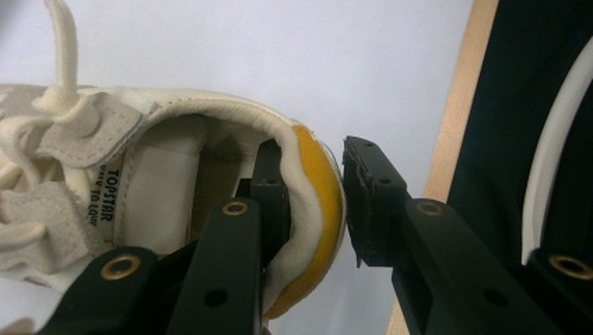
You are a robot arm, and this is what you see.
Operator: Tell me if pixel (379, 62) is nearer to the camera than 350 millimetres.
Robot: yes
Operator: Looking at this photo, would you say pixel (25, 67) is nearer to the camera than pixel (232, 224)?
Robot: no
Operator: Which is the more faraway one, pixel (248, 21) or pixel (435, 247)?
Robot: pixel (248, 21)
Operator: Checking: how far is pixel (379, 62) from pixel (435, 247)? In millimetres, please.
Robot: 119 millimetres
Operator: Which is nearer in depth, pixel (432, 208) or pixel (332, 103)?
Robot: pixel (432, 208)
